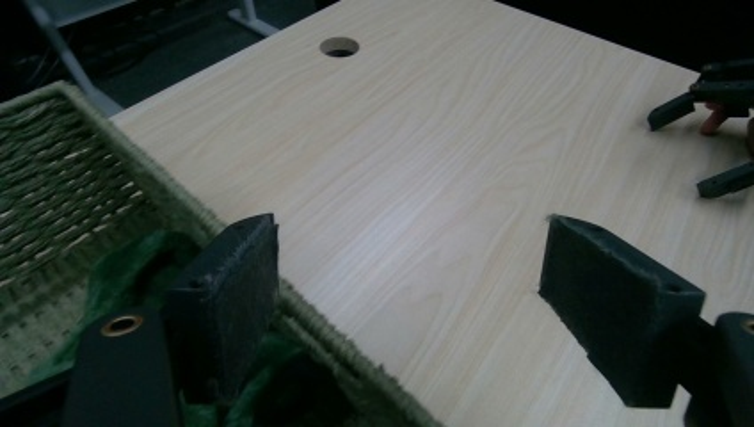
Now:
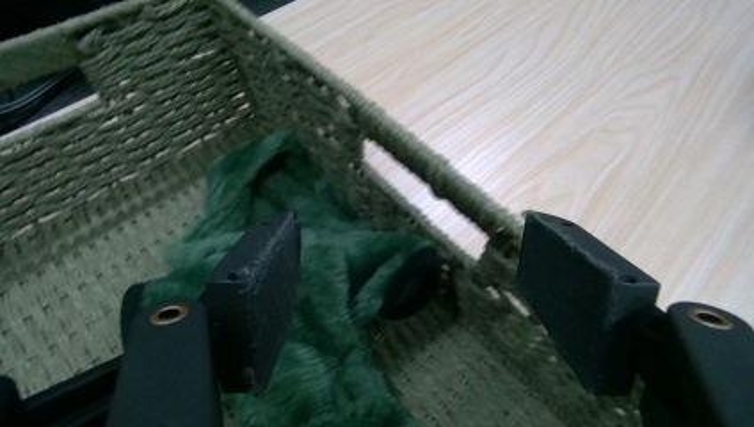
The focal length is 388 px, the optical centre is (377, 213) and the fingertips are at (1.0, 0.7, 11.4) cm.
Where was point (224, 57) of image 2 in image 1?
[104, 153]
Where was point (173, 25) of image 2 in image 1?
[35, 131]
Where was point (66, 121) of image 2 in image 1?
out of view
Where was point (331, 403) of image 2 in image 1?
out of view
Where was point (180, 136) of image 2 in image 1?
[63, 233]
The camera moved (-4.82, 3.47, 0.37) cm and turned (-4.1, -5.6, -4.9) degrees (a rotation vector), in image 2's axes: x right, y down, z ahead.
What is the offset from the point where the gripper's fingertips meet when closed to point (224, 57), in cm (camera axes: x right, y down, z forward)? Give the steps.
Same point in image 1: (104, 153)
Lens distortion: small
Corrected for the turn = (104, 153) rotated by (4.1, 5.6, 4.9) degrees = (160, 108)
Shift in x = 160 - 224 = -64 px
Pixels from centre = 160 - 377 = -217 px
Depth = (focal length * move right - pixels from centre * move ahead) / shift = (388 * (-4.82) - (-217) * 0.37) / (-64) = (-1870.16 - (-80.29)) / (-64) = -1789.87 / (-64) = 28.0 cm
Right of the camera: about -11.1 cm
Down from the camera: about -11.4 cm
From the fingertips = (right, down, depth) - fingertips = (-11.1, -11.4, 28.0) - (1.0, 0.7, 11.4) = (-12.1, -12.1, 16.6) cm
Between the fingers? no
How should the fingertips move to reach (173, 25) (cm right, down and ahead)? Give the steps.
Same point in image 1: (35, 131)
Lens distortion: small
Corrected for the turn = (35, 131) rotated by (4.1, 5.6, 4.9) degrees = (100, 83)
Shift in x = 100 - 173 = -73 px
Pixels from centre = 100 - 377 = -277 px
Depth = (focal length * move right - pixels from centre * move ahead) / shift = (388 * (-4.82) - (-277) * 0.37) / (-73) = (-1870.16 - (-102.49)) / (-73) = -1767.67 / (-73) = 24.2 cm
Right of the camera: about -12.9 cm
Down from the camera: about -11.9 cm
From the fingertips = (right, down, depth) - fingertips = (-12.9, -11.9, 24.2) - (1.0, 0.7, 11.4) = (-13.9, -12.6, 12.8) cm
Between the fingers? no
